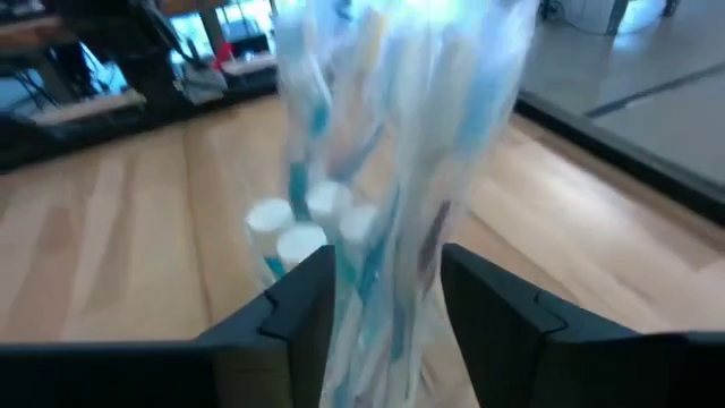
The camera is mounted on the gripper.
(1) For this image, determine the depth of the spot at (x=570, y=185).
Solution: Approximately 30.4 cm
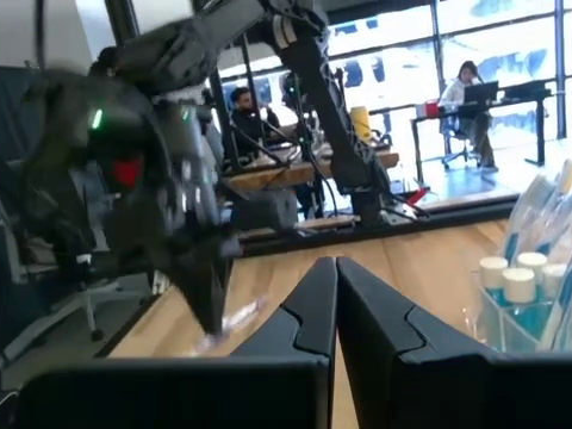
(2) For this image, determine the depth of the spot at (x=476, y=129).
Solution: Approximately 354.5 cm
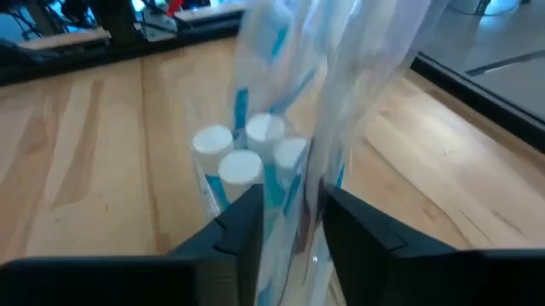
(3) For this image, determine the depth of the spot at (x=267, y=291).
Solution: Approximately 15.2 cm
